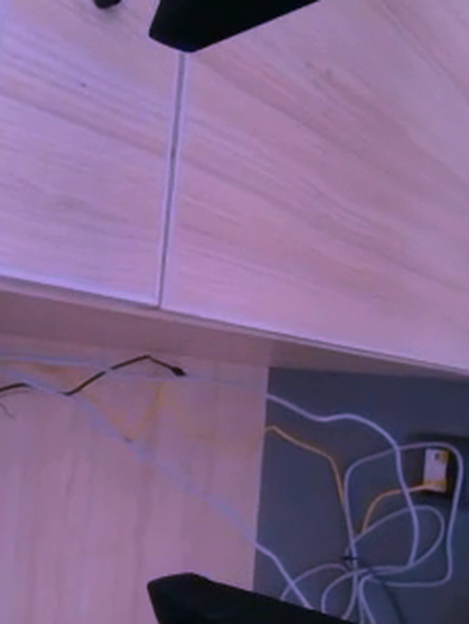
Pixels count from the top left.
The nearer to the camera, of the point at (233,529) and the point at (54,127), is the point at (54,127).
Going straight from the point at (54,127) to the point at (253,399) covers 0.97m.
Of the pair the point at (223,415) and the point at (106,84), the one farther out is the point at (223,415).
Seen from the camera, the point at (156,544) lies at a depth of 1.09m.
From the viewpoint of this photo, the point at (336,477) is 1.22m away.
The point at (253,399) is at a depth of 1.29m.
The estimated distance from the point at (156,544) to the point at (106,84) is 0.86m.
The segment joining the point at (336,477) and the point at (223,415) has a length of 0.23m.
